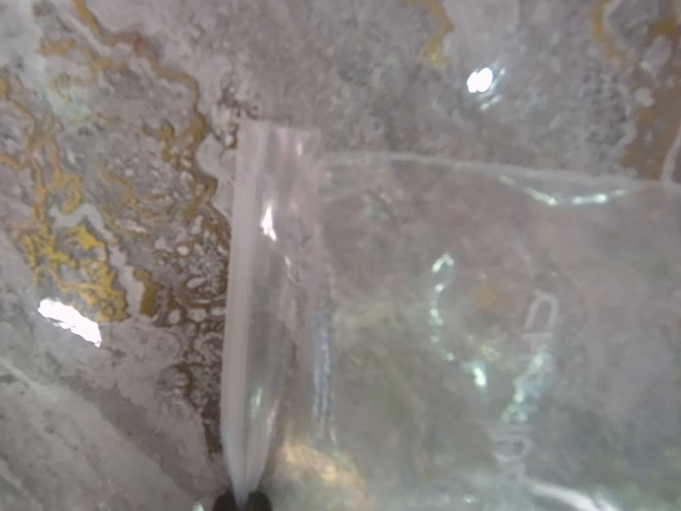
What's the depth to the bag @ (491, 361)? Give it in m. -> Depth: 0.101 metres.
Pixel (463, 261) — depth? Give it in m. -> Approximately 0.093 metres.
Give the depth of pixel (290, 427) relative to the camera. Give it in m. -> Approximately 0.091 metres.
